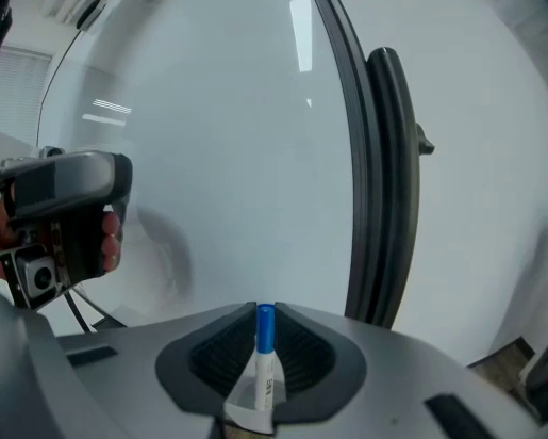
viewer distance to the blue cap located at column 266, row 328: 9.4 centimeters
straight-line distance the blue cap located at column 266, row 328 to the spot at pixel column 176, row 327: 5.9 centimeters
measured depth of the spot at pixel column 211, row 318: 7.5 centimeters
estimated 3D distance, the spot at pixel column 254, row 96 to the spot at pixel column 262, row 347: 19.4 centimeters
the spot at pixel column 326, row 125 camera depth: 11.5 centimeters
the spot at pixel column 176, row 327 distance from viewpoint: 5.7 centimeters
